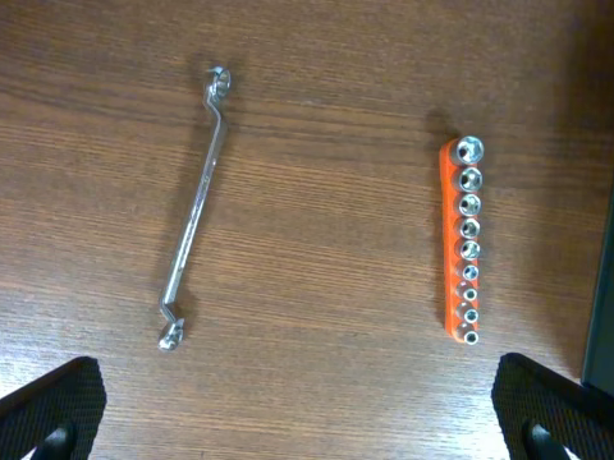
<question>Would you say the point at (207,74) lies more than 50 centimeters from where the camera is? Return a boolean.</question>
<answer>False</answer>
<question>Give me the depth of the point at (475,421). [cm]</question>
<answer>About 26.5 centimeters.</answer>
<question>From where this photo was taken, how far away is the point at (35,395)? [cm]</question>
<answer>About 7.2 centimeters.</answer>
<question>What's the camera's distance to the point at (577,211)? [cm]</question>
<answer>It's roughly 25.9 centimeters from the lens.</answer>
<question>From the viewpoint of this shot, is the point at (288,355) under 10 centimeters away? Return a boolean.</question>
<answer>False</answer>
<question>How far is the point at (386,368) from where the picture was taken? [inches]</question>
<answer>10.2 inches from the camera.</answer>
